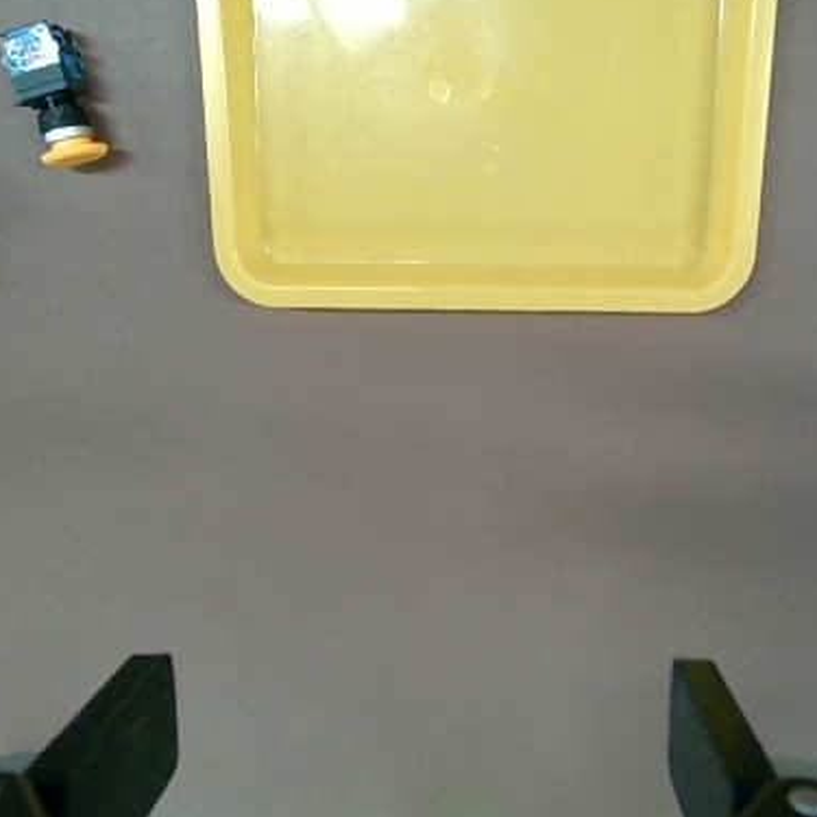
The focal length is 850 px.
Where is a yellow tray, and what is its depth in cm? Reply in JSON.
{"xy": [489, 57], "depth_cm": 51.6}
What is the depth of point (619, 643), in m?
0.614
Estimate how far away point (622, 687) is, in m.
0.624
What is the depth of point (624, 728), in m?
0.632
